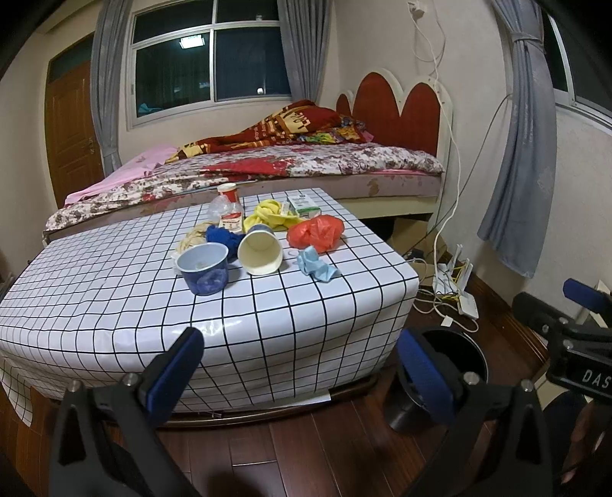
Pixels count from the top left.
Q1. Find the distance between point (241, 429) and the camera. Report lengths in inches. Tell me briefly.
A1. Point (241, 429) sits about 19.4 in away.

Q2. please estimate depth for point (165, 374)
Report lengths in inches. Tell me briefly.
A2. Depth: 2.8 in.

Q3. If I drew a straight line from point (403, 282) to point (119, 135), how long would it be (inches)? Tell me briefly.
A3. Estimated: 99.7 in.

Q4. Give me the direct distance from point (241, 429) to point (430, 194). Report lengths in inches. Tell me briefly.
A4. Straight line: 48.7 in.

